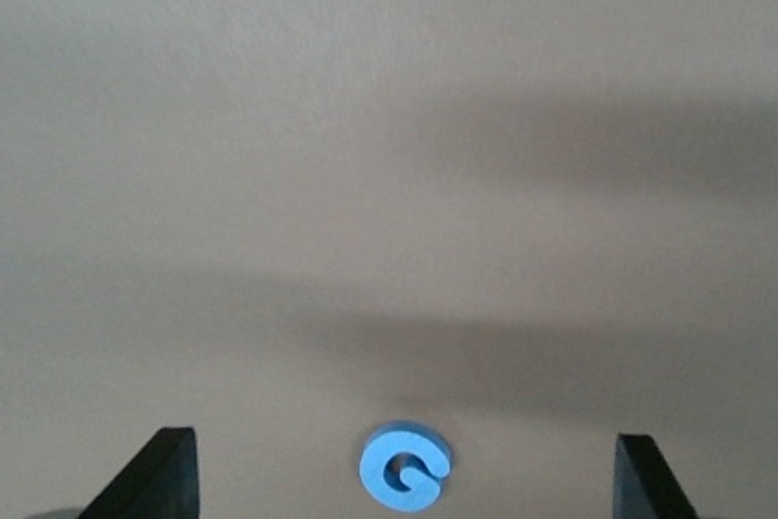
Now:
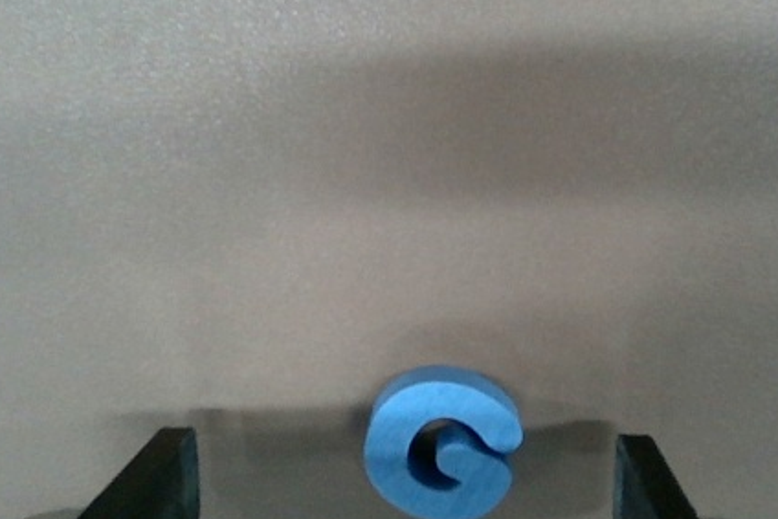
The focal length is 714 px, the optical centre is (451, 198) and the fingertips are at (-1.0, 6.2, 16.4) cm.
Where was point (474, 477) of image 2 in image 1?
[419, 487]
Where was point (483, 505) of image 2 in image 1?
[423, 502]
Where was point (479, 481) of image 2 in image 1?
[422, 490]
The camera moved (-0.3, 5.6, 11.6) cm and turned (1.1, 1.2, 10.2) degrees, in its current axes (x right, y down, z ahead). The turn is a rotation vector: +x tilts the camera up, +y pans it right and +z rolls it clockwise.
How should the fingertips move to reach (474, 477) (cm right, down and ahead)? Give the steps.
Same point in image 1: (419, 487)
Lens distortion: small
Corrected for the turn = (419, 487) rotated by (-1.1, -1.2, -10.2) degrees = (457, 506)
Parallax in y = 506 - 477 = 29 px
Pixels from centre = 506 - 198 = 308 px
Depth = (focal length · move down - pixels from centre · move ahead) / parallax = (714 · 5.6 - 308 · 11.6) / 29 = (3998.4 - 3572.8) / 29 = 425.6 / 29 = 14.7 cm
Right of the camera = (x - centre x) · depth / focal length = (474 - 451) · 14.7 / 714 = 0.5 cm
Down from the camera = (y - centre y) · depth / focal length = (477 - 198) · 14.7 / 714 = 5.7 cm
Offset = (right, down, depth) - fingertips = (0.5, 5.7, 14.7) - (-1.0, 6.2, 16.4) = (1.5, -0.5, -1.7) cm
Between the fingers? yes
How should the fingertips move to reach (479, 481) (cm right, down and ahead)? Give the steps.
Same point in image 1: (422, 490)
Lens distortion: small, but the shift is too small to rely on once the turn is undone
Depth ≈ 14.5 cm
Right of the camera = (x - centre x) · depth / focal length = (479 - 451) · 14.5 / 714 = 0.6 cm
Down from the camera = (y - centre y) · depth / focal length = (481 - 198) · 14.5 / 714 = 5.7 cm
Offset = (right, down, depth) - fingertips = (0.6, 5.7, 14.5) - (-1.0, 6.2, 16.4) = (1.6, -0.5, -1.9) cm
Between the fingers? yes
